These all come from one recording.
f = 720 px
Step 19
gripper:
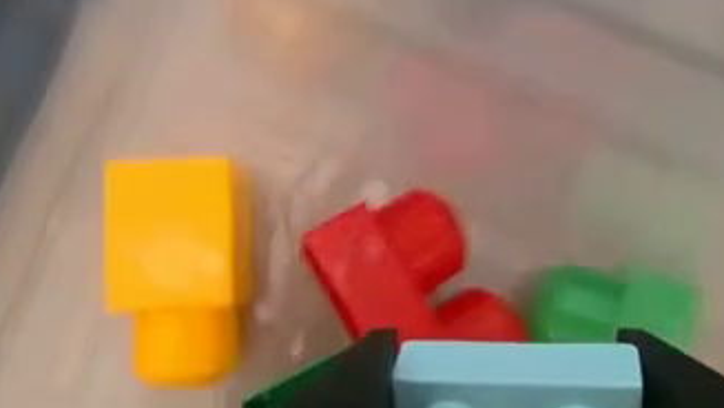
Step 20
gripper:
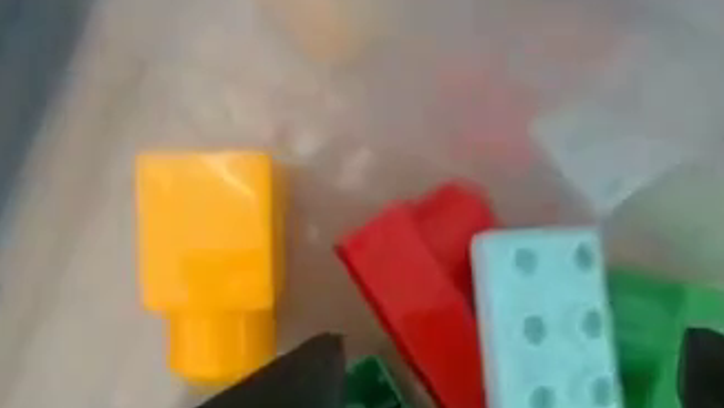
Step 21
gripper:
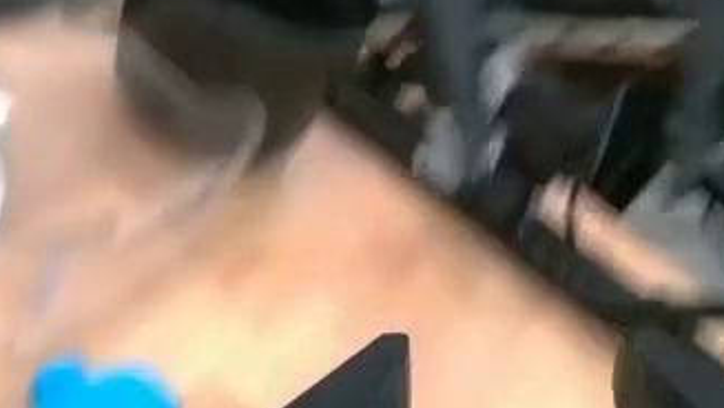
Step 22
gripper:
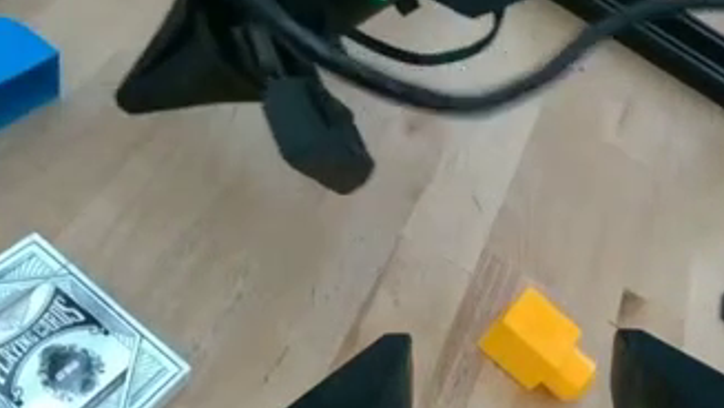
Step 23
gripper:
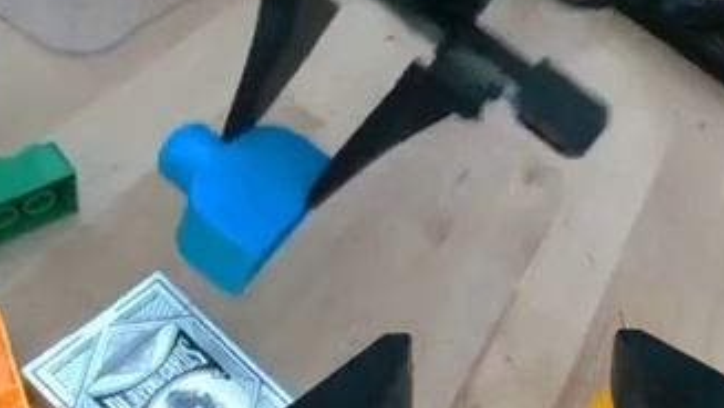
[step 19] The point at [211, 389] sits 0.21m from the camera.
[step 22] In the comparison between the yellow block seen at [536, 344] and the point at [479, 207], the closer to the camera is the yellow block seen at [536, 344].
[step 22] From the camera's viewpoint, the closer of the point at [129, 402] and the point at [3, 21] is the point at [129, 402].
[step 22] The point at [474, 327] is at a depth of 0.39m.
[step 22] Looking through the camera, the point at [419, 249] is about 0.40m away.
